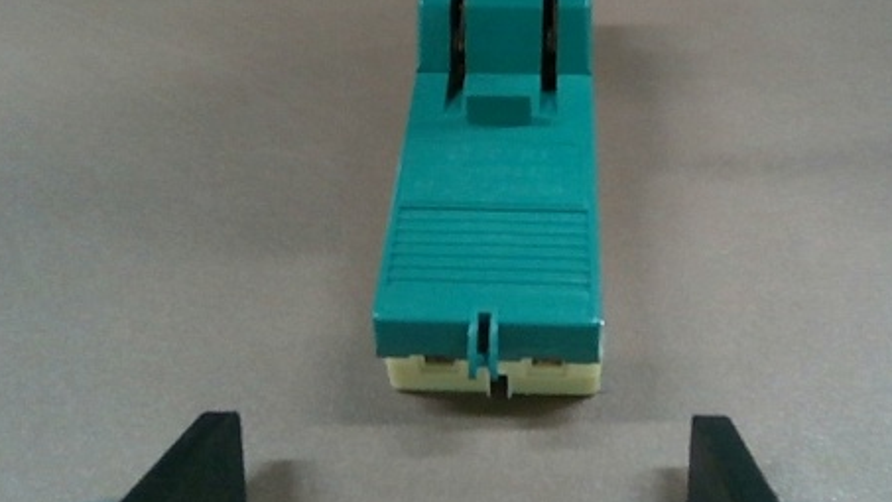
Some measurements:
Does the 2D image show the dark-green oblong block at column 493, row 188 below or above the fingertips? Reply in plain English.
In the 2D image, the dark-green oblong block at column 493, row 188 is above the fingertips.

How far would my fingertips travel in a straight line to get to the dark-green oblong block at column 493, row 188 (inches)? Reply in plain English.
The distance separating the dark-green oblong block at column 493, row 188 from the fingertips is 2.3 in.

